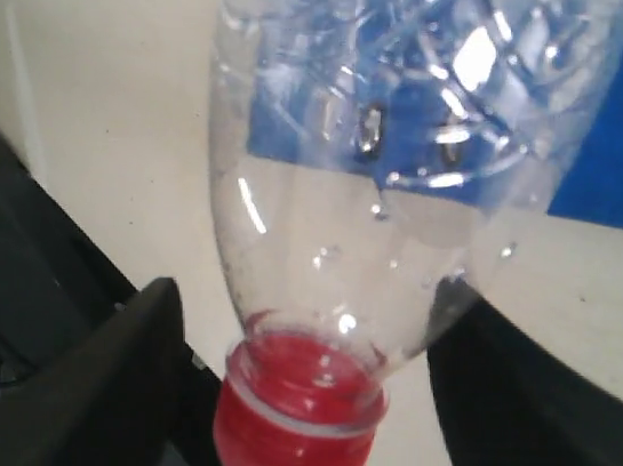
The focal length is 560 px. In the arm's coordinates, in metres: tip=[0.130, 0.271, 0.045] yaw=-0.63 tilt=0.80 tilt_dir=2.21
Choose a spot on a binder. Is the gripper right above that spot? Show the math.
Binder: pixel (617, 146)
Where the gripper would land: (439, 264)
Offset right in the image: about 0.049 m
Offset up in the image: about 0.040 m
Image right, in the arm's axes = (cos(yaw), sin(yaw)) = (cos(-0.63), sin(-0.63)) = (0.808, -0.589)
Image up, in the arm's axes = (-sin(yaw), cos(yaw)) = (0.589, 0.808)
Move = offset right * image right + offset up * image up = 0.049 * (0.808, -0.589) + 0.040 * (0.589, 0.808) = (0.063, 0.003) m
Goal = tip + move = (0.130, 0.271) + (0.063, 0.003) = (0.193, 0.274) m
Distance to move = sqrt(0.063^2 + 0.003^2) = 0.063 m
Lined up (within 0.02 m)? 0.063 >= 0.02, so no
